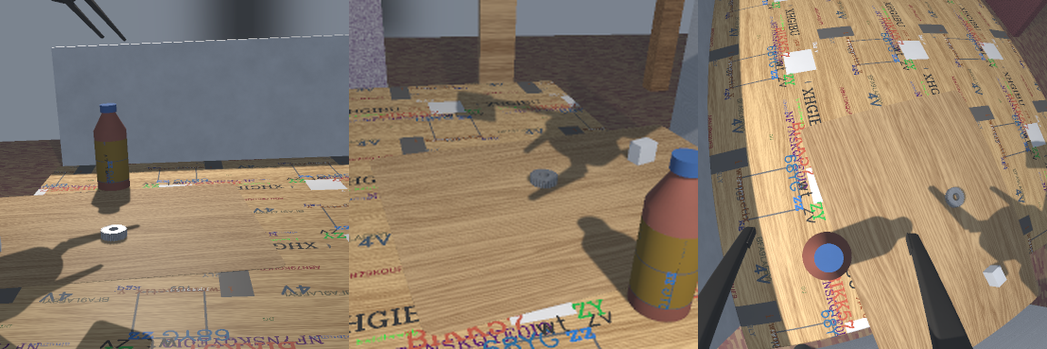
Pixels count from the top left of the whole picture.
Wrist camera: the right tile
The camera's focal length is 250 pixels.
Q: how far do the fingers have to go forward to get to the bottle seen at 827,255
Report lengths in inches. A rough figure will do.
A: 3 in
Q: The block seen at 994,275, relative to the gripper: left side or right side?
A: right
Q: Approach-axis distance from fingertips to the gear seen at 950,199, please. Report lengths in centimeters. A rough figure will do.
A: 25 cm
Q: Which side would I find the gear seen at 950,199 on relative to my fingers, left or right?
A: right
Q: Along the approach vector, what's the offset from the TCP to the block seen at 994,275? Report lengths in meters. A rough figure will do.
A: 0.14 m
